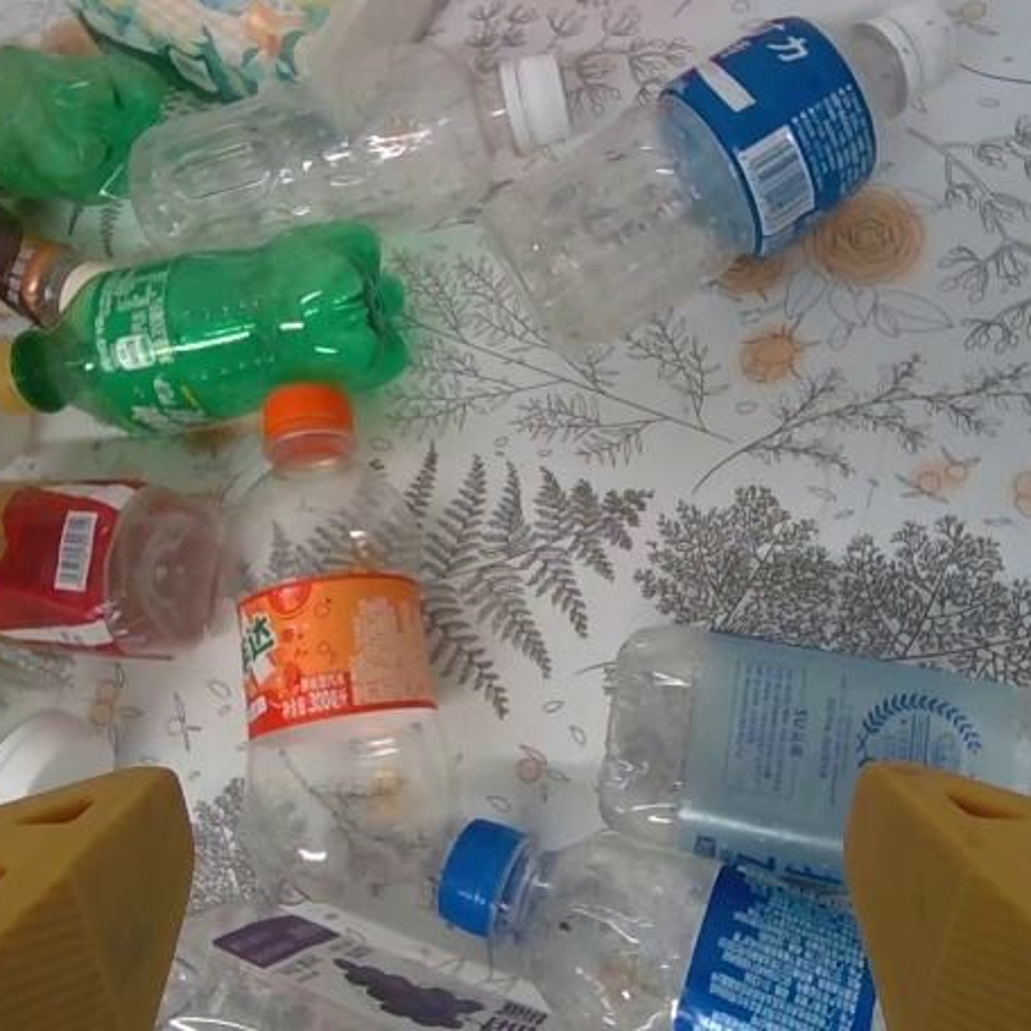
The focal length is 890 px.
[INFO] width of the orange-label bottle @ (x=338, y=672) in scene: 55 mm
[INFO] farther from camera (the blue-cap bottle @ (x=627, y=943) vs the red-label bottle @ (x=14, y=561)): the red-label bottle
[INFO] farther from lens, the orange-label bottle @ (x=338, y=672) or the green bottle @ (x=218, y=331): the green bottle
